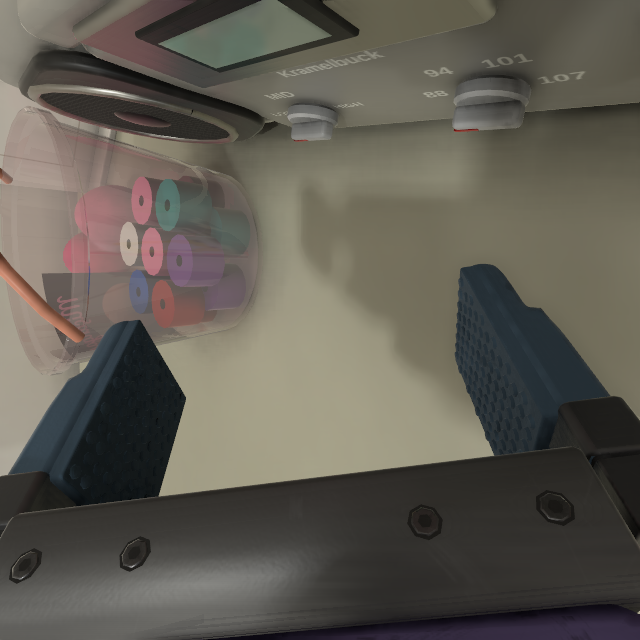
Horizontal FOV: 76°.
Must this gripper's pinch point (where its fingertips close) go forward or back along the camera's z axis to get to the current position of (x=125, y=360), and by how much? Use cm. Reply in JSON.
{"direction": "back", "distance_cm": 2.0}

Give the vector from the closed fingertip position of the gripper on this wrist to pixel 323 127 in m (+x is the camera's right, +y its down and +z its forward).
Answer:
(0.006, -0.093, 0.053)

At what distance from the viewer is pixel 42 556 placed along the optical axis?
6.3cm

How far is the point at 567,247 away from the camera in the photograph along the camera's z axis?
165mm

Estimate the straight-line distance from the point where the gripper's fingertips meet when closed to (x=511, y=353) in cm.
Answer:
6.3

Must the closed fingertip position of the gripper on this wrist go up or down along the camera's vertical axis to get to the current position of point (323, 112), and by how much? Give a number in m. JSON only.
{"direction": "up", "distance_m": 0.099}

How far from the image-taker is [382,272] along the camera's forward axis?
0.741 ft

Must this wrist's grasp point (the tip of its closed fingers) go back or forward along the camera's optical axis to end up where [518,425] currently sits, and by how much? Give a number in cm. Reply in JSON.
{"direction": "back", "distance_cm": 4.4}

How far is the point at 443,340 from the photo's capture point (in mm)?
205

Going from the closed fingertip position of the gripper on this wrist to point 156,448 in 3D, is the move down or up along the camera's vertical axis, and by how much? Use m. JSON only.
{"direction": "down", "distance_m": 0.032}

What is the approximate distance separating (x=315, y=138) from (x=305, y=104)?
15 millimetres

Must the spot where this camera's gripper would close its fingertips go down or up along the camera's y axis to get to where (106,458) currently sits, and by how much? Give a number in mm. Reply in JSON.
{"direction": "down", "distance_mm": 27}

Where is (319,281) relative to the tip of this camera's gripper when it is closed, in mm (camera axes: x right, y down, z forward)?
(4, -31, 128)

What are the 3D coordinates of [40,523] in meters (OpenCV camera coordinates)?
(-0.047, 0.034, 0.068)

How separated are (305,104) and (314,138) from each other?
15mm

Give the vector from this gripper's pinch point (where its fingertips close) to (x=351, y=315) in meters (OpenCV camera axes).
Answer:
(0.023, -0.009, 0.112)

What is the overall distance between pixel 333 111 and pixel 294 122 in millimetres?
21

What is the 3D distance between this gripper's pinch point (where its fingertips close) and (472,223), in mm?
109

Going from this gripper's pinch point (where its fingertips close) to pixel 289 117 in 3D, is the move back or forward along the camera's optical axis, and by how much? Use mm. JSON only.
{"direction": "forward", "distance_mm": 57}

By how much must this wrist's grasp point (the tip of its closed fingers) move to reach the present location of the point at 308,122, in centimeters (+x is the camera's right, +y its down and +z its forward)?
(-0.1, -9.8, 5.8)
